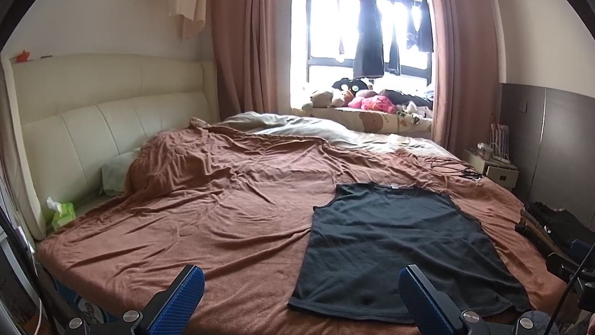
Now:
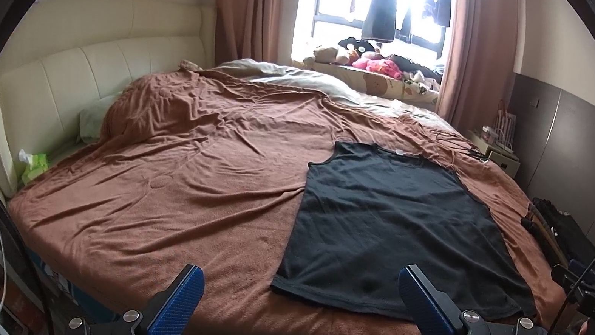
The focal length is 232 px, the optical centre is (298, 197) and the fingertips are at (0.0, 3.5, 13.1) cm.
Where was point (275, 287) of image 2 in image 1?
[291, 305]
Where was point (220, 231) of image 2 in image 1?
[244, 267]
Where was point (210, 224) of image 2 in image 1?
[235, 263]
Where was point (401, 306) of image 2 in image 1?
[396, 312]
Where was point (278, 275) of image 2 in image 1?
[294, 297]
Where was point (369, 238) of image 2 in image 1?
[367, 263]
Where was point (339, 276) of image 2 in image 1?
[342, 294]
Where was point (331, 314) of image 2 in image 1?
[337, 322]
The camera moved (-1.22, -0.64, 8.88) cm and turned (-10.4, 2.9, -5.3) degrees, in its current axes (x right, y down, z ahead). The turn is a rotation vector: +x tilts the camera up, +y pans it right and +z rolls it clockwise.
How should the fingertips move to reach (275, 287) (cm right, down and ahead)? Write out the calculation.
Match in image 1: (291, 305)
Lens distortion: too large to triangulate
Depth ≈ 25.8 cm
Right of the camera ≈ -2.7 cm
Down from the camera ≈ 10.6 cm
Offset = (right, down, depth) - fingertips = (-2.7, 10.6, 25.8) - (0.0, 3.5, 13.1) = (-2.7, 7.1, 12.7) cm
If I closed now, would that point be between the fingertips? no
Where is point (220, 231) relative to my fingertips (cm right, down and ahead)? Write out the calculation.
Match in image 1: (244, 267)
Lens distortion: too large to triangulate
Depth ≈ 34.3 cm
Right of the camera ≈ -12.0 cm
Down from the camera ≈ 5.2 cm
Offset = (right, down, depth) - fingertips = (-12.0, 5.2, 34.3) - (0.0, 3.5, 13.1) = (-12.0, 1.7, 21.2) cm
If I closed now, would that point be between the fingertips? no
